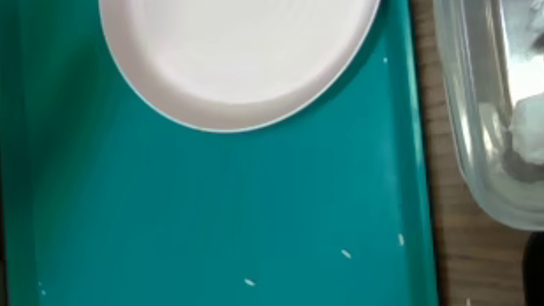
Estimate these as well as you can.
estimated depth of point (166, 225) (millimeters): 371
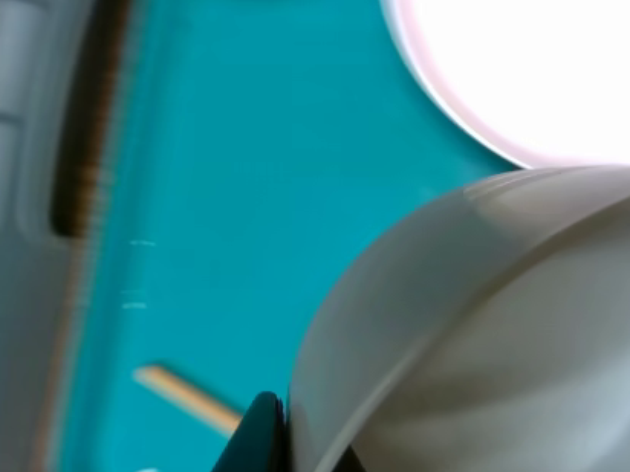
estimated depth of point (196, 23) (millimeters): 237
